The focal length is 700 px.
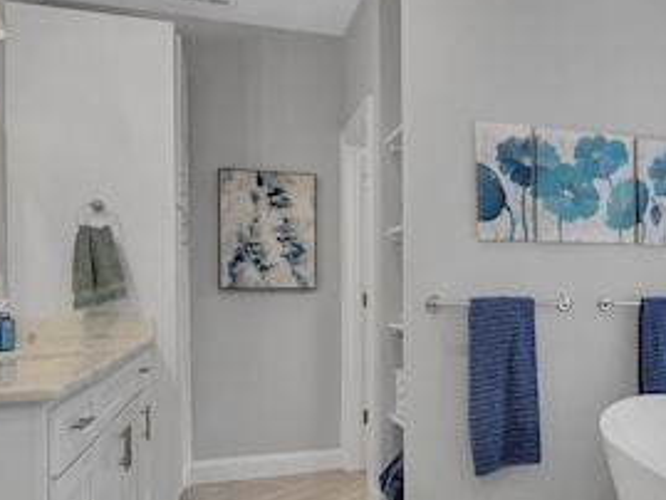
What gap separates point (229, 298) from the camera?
4268 mm

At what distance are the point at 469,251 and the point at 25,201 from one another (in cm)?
199

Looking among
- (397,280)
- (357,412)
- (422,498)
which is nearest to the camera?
(422,498)

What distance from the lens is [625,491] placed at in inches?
74.8

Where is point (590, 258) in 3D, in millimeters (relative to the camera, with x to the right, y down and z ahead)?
(1113, 34, 2858)

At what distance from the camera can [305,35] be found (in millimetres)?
4385

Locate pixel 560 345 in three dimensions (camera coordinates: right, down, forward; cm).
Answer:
(97, 41, 282)

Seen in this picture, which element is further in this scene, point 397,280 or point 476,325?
point 397,280

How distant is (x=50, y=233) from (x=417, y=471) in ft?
6.45

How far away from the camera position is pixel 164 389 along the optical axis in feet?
11.5

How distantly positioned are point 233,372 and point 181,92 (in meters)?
1.54

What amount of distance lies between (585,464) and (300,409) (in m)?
1.91

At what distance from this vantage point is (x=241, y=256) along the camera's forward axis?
426cm

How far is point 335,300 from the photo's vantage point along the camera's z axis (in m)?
4.33

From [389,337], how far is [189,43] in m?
2.16

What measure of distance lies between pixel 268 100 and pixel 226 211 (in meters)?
0.70

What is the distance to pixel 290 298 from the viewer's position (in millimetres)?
4310

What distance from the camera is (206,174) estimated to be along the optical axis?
4.28 meters

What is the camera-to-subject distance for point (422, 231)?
2765mm

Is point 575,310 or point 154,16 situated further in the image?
point 154,16

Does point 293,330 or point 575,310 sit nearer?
point 575,310

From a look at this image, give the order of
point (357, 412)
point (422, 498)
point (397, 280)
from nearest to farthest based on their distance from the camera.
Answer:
point (422, 498)
point (397, 280)
point (357, 412)

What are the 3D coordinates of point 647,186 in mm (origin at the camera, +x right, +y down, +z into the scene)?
(1395, -290, 2893)
